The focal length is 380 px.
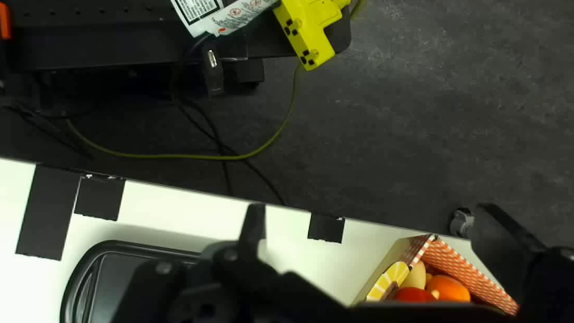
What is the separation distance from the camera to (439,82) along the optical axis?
5.145ft

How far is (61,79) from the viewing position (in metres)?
1.241

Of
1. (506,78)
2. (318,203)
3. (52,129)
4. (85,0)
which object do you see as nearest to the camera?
(85,0)

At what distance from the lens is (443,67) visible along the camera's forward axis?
61.83 inches

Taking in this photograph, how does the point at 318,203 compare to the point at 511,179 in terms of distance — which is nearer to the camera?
the point at 318,203

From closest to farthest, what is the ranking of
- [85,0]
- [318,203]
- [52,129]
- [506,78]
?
[85,0] → [52,129] → [318,203] → [506,78]

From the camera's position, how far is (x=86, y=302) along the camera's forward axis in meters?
0.459

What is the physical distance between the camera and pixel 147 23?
0.477 metres

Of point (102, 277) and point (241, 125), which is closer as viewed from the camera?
point (102, 277)

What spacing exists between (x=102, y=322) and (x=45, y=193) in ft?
0.561

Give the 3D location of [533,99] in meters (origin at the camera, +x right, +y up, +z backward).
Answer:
(1.075, 0.269, -1.660)

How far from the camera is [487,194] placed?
1632 mm

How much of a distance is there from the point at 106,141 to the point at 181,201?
936mm

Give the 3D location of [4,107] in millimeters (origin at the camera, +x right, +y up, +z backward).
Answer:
(-897, 171, -1241)

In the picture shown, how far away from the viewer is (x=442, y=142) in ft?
5.184

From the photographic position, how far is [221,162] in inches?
54.37

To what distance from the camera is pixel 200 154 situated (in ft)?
4.479

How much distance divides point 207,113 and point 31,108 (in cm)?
52.6

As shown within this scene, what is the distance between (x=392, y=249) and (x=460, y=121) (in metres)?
1.211

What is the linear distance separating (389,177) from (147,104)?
3.113 ft

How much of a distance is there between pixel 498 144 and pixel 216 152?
1187 mm

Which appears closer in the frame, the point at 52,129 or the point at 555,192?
the point at 52,129

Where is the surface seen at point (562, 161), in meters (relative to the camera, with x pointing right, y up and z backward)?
(1.234, -0.001, -1.701)
